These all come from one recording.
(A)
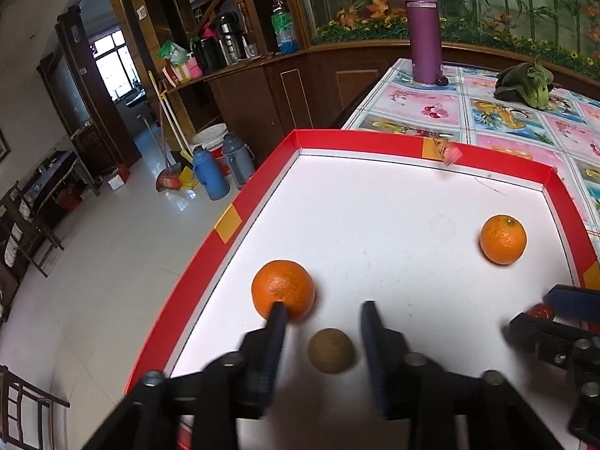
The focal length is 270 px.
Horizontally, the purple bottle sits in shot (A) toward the right.
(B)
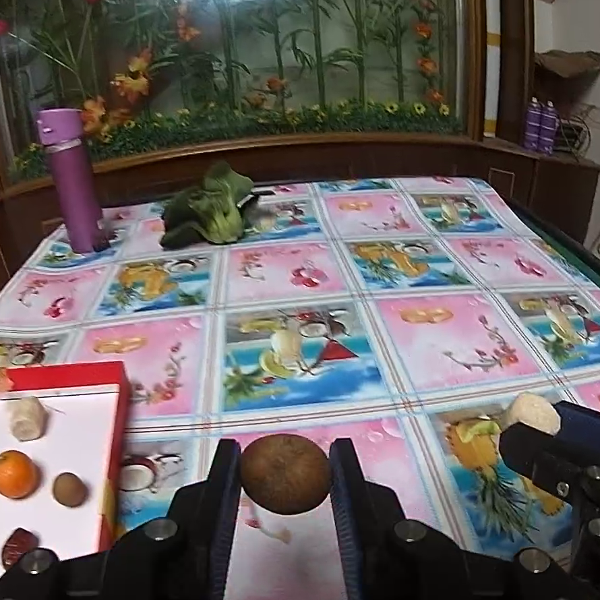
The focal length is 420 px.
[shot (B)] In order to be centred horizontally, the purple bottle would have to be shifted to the right.
